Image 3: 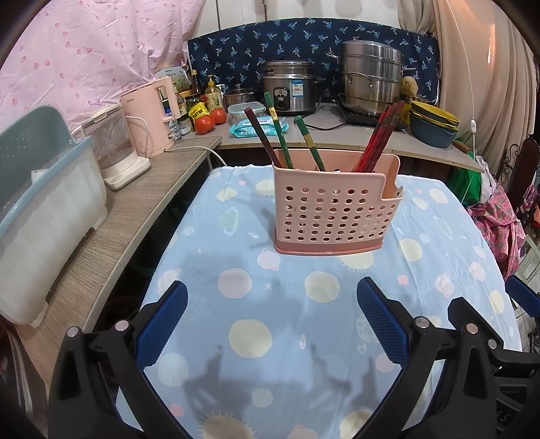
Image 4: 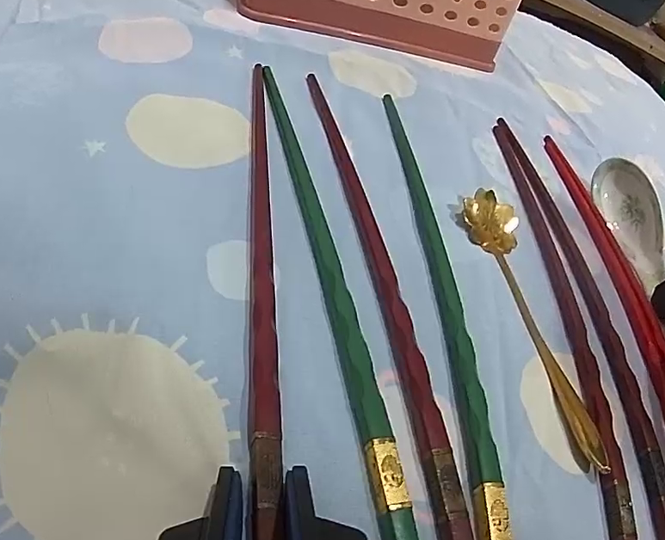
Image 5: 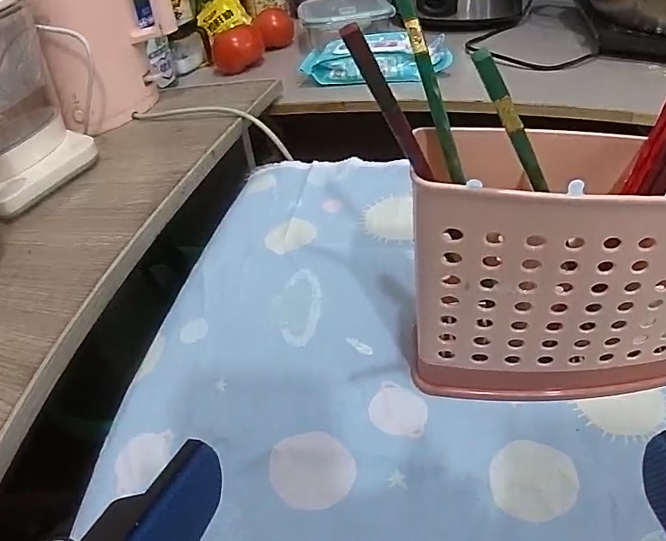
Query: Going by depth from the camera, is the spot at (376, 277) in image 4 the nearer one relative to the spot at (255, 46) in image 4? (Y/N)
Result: Y
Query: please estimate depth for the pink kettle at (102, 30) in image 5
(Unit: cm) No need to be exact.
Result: Roughly 56 cm from the viewpoint.
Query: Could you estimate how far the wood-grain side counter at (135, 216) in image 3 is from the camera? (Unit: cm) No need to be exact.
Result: Its depth is about 35 cm.
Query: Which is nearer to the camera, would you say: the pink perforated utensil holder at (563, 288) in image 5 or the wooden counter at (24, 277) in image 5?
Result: The pink perforated utensil holder.
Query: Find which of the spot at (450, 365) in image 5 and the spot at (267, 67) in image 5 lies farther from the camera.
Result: That's the spot at (267, 67) in image 5.
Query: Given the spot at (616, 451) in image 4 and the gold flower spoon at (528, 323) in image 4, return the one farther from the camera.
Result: The gold flower spoon at (528, 323) in image 4 is more distant.
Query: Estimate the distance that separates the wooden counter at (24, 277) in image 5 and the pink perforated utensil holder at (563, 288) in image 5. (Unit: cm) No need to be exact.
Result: About 42 cm apart.
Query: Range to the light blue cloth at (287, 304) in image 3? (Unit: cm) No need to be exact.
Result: Around 26 cm.
